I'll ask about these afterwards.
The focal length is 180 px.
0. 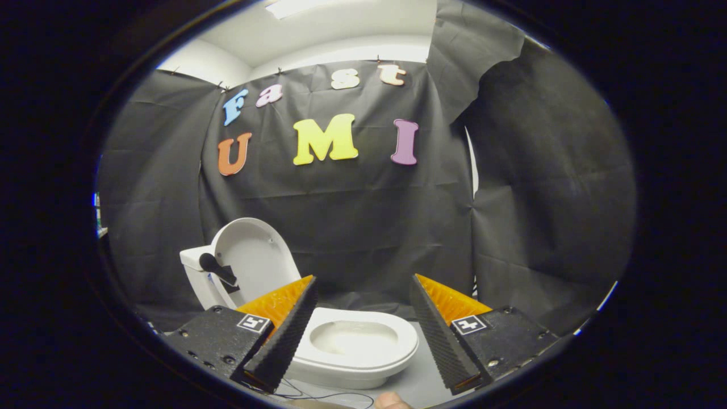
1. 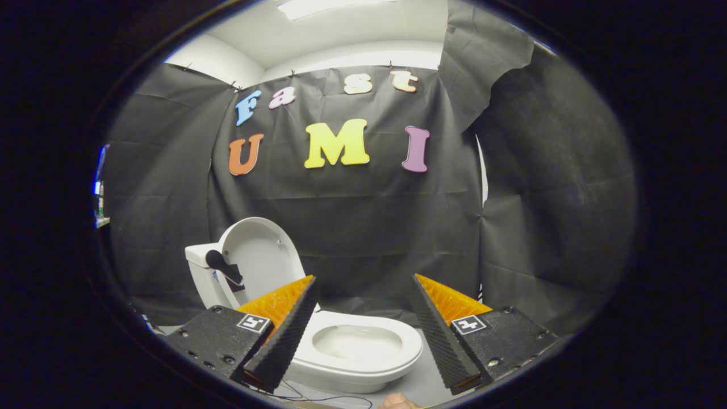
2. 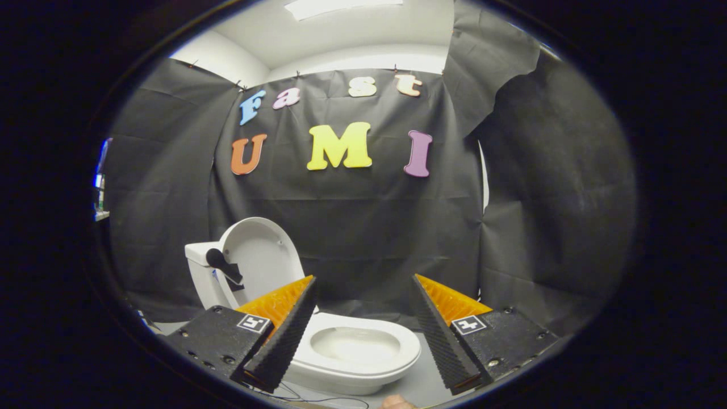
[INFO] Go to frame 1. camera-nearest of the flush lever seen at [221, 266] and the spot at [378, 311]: flush lever seen at [221, 266]
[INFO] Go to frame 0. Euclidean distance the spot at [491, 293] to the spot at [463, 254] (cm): 32.4
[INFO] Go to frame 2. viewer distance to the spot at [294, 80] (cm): 110.3
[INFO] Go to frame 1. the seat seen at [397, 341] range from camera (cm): 38.1
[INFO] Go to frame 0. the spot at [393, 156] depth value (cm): 102.1
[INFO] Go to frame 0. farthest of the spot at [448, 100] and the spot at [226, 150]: spot at [226, 150]
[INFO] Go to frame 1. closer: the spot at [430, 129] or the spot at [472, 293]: spot at [472, 293]
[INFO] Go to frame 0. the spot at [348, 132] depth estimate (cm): 101.5
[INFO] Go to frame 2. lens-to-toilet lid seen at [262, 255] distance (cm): 49.1
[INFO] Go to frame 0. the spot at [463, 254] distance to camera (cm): 86.3
